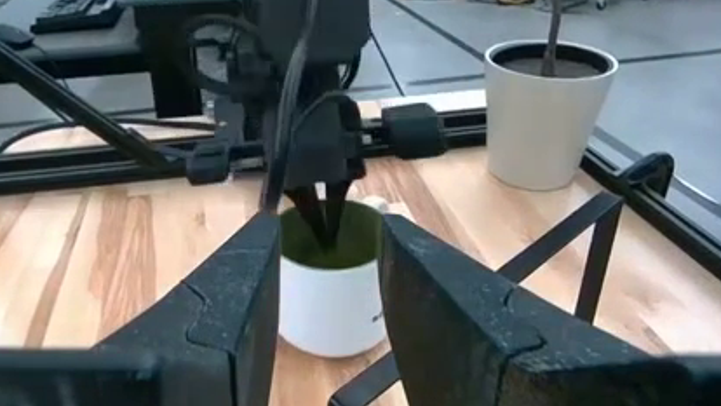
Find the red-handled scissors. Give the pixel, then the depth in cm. Not found.
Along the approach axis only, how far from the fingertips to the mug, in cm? 22.7
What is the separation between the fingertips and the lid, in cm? Not visible.
